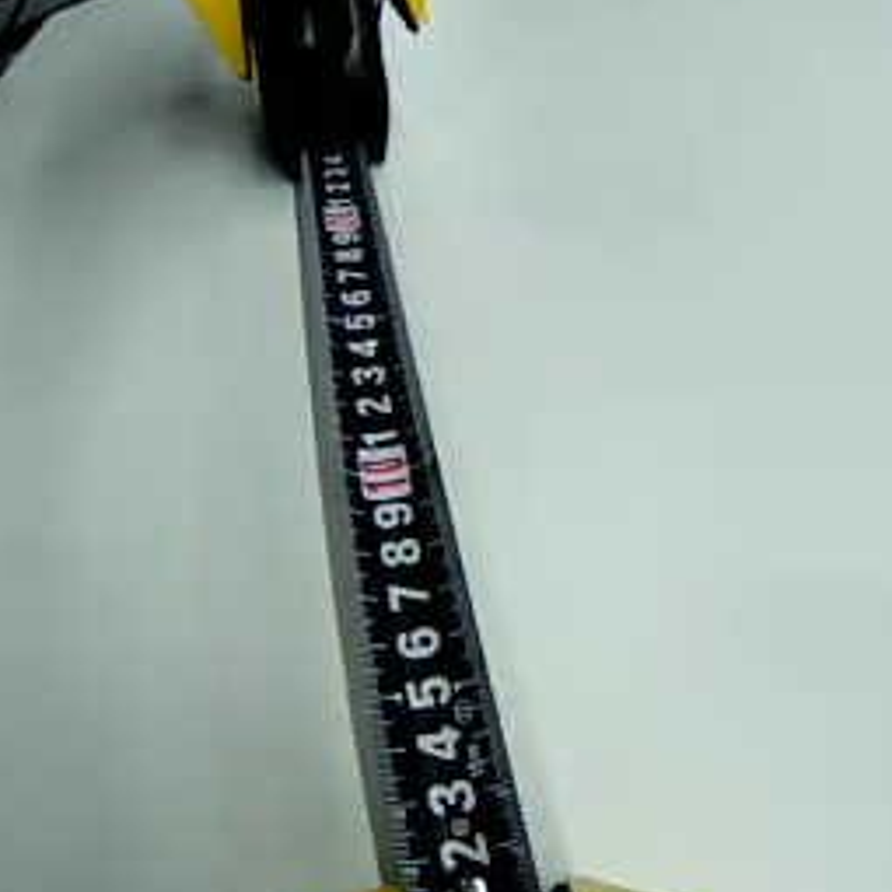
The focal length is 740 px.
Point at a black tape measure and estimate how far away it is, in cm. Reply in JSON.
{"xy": [428, 736], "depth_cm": 13.3}
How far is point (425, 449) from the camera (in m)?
0.166
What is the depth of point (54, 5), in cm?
75.3
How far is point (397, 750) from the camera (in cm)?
13.2
